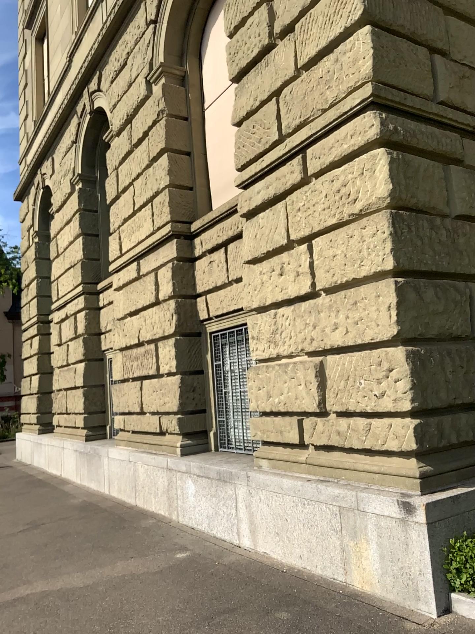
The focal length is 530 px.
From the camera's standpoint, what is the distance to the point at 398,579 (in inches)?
135

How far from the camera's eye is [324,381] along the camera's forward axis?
14.1ft

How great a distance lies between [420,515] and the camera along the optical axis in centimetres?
338

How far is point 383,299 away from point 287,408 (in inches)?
55.3

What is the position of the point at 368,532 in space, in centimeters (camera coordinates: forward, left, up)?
(372, -93, -156)

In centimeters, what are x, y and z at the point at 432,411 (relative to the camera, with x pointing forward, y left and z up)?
(391, -145, -74)

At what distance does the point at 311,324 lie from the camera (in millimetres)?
4473

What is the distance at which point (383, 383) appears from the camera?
3.82m

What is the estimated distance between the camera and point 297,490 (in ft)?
14.2

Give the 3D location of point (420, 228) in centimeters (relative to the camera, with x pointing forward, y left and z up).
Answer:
(419, -146, 65)

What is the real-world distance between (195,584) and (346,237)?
2.92 metres

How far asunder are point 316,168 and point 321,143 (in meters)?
0.22

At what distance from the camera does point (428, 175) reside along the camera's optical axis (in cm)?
434

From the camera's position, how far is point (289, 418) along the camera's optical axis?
4.68 m

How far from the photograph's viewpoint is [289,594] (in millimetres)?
3662

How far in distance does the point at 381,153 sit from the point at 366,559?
9.76 ft
